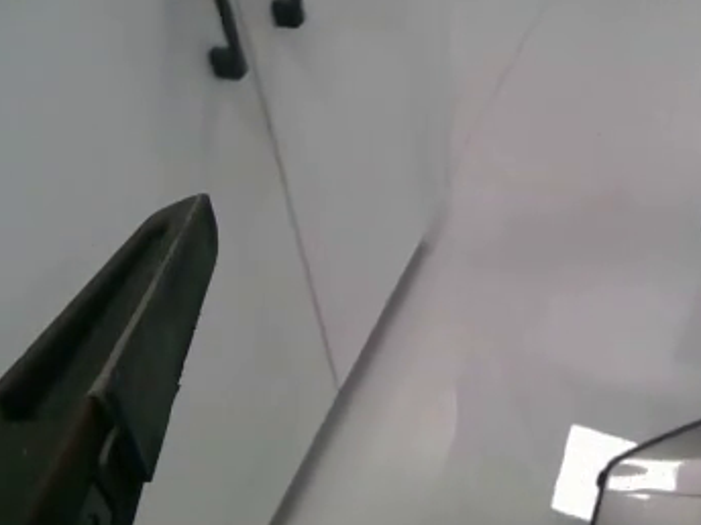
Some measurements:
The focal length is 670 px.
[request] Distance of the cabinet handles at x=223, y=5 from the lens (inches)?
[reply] approx. 16.7 in
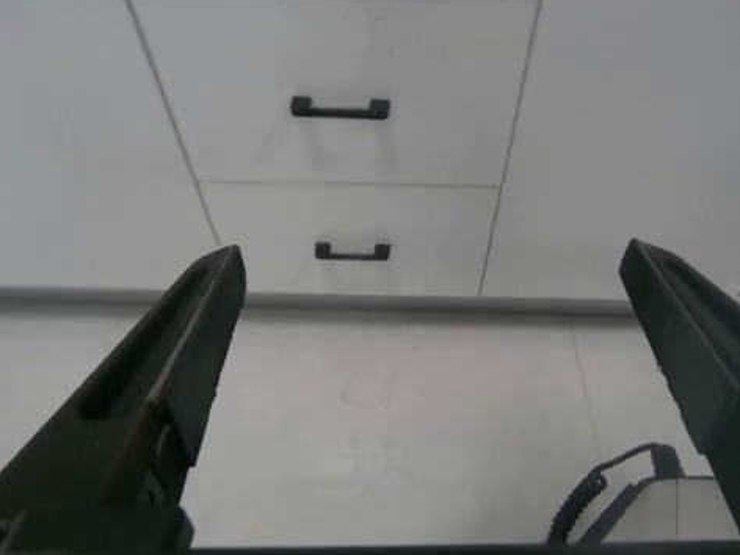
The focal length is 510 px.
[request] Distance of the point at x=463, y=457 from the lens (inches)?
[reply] approx. 28.0 in
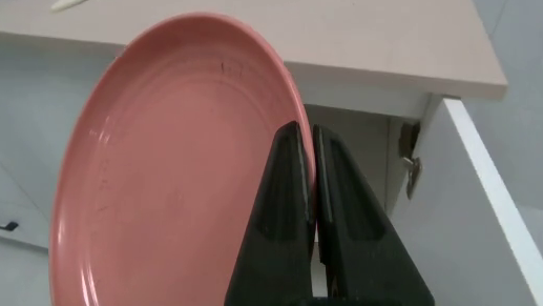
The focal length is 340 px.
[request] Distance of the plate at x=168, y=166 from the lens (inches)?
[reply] approx. 6.8 in
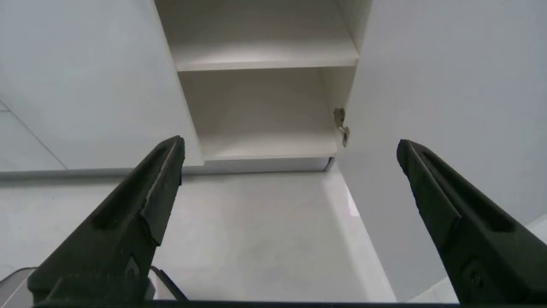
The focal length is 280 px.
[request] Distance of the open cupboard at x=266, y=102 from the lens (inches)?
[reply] approx. 34.1 in
